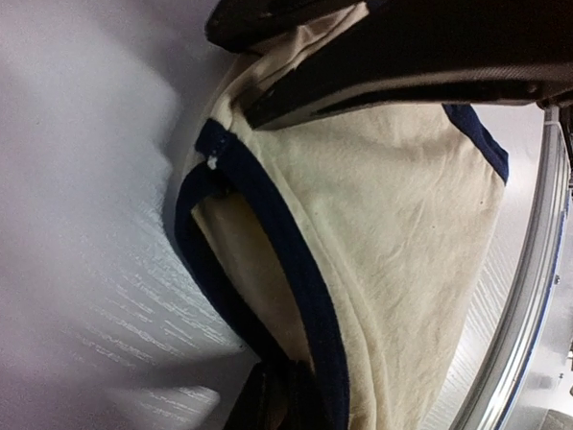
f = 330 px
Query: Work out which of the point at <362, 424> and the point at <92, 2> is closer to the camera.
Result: the point at <92, 2>
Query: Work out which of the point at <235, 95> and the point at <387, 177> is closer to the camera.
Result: the point at <235, 95>
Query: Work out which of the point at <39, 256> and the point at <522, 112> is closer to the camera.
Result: the point at <39, 256>
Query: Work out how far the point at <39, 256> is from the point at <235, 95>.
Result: 0.064m
